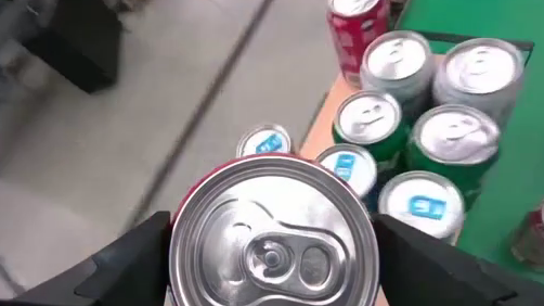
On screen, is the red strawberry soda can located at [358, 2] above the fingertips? Yes.
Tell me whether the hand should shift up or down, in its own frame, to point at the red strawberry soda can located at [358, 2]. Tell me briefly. It's up in the gripper's frame.
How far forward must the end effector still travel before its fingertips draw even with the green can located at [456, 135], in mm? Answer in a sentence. Ignoring sideways offset, the green can located at [456, 135] is ahead of the fingertips along the gripper's pointing direction by 160 mm.
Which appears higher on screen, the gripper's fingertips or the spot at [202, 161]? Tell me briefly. The spot at [202, 161] is higher in the image.
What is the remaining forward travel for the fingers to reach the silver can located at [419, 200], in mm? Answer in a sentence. Moving straight along its axis, the tool tip reaches the level of the silver can located at [419, 200] after 130 mm.
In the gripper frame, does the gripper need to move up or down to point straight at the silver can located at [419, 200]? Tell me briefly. Shift down.
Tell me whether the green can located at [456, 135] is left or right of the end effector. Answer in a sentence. With respect to the fingers, the green can located at [456, 135] is located on the right.
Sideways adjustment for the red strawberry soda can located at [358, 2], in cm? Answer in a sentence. Seen from the wrist camera, the red strawberry soda can located at [358, 2] is offset from the fingertips by 10.8 cm right.
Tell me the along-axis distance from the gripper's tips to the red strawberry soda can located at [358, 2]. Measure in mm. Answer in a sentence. Only counting the approach direction, the red strawberry soda can located at [358, 2] is forward of the fingertip plane by 297 mm.
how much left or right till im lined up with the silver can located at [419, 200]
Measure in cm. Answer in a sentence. For the fingers to line up with the silver can located at [419, 200], the hand should shift 11.7 cm right.
